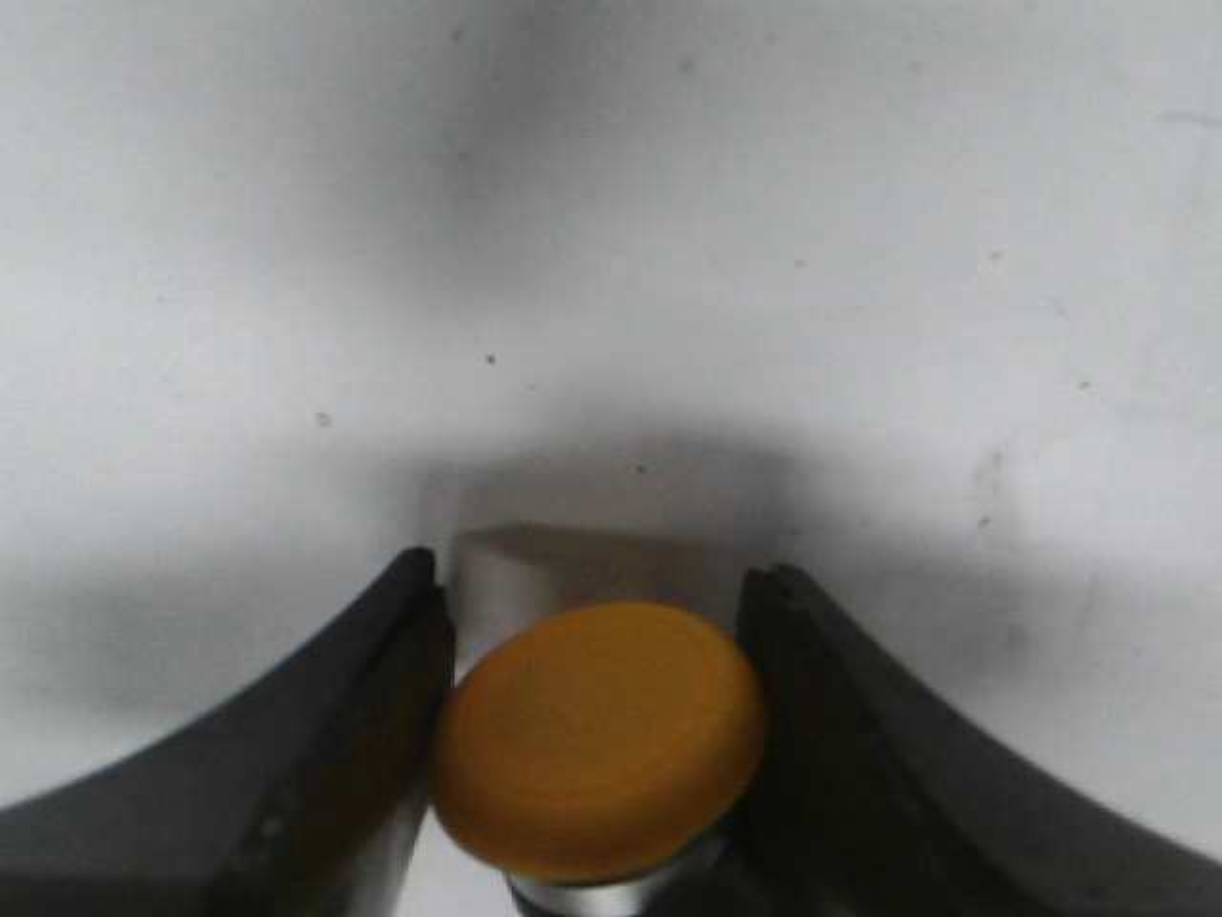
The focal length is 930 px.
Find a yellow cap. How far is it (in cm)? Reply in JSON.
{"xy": [600, 740], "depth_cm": 9.8}
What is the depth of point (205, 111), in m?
0.107
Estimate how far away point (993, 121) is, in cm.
11.8
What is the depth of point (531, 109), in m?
0.111
